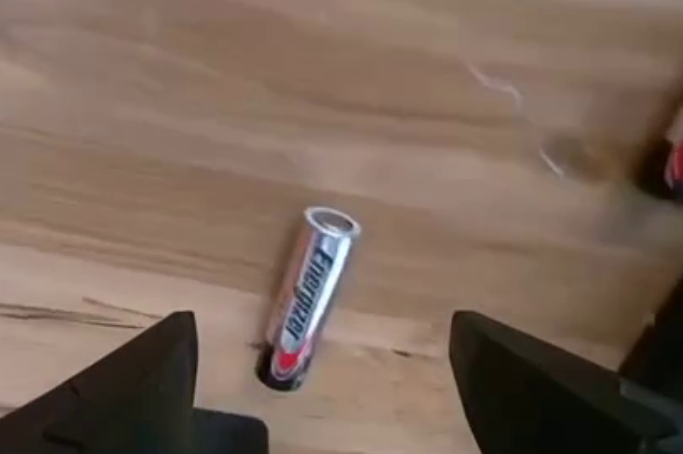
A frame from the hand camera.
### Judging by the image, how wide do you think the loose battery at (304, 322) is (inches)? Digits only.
0.6

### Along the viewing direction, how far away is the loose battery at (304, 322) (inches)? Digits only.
5.7

